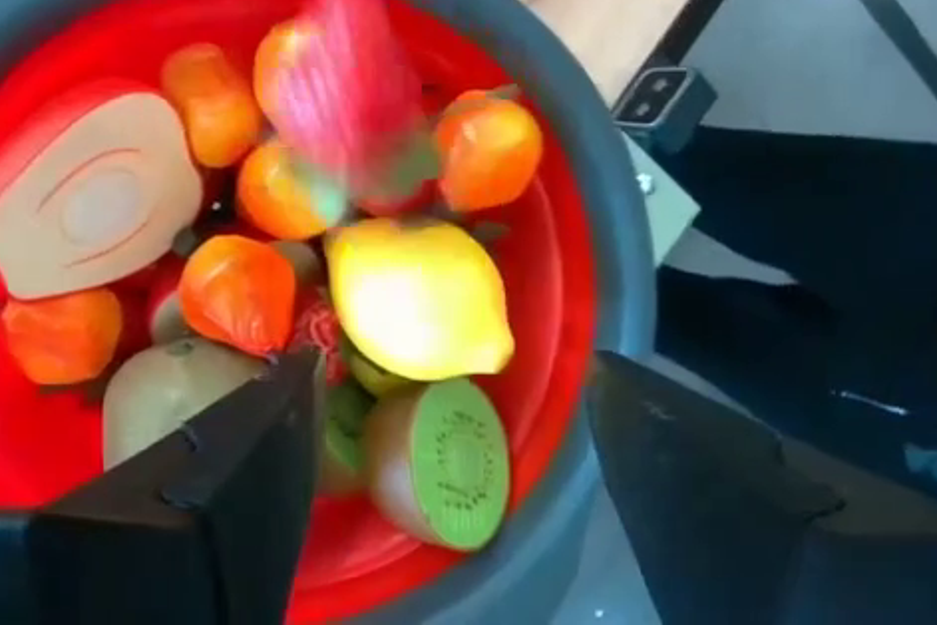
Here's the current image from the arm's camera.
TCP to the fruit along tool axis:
2.2 inches
